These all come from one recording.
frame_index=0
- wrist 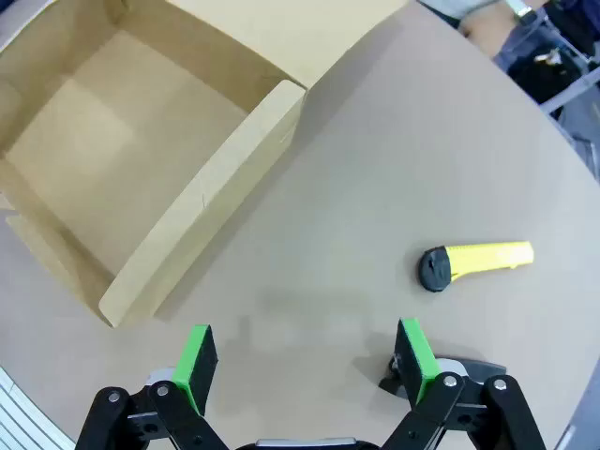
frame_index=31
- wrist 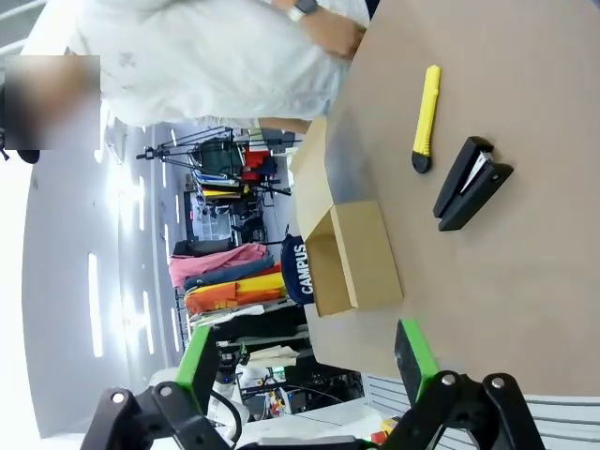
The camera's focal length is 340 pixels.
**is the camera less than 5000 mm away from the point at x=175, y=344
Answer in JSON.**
{"answer": false}

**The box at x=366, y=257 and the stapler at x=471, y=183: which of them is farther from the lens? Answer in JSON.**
{"answer": "box"}

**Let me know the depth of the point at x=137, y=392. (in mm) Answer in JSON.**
{"answer_mm": 3793}

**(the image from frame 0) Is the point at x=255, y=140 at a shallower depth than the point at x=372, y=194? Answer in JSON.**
{"answer": true}

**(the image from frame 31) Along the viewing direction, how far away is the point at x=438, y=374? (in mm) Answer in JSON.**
{"answer_mm": 94}

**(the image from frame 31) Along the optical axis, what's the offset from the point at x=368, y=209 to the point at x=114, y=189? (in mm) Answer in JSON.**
{"answer_mm": 3655}

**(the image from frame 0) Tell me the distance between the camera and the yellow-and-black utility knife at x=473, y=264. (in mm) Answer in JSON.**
{"answer_mm": 276}

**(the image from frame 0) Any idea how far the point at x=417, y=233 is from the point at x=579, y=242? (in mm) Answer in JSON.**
{"answer_mm": 247}

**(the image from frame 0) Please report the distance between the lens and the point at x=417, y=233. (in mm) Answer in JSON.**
{"answer_mm": 285}

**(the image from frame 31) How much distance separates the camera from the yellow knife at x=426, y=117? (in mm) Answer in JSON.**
{"answer_mm": 402}

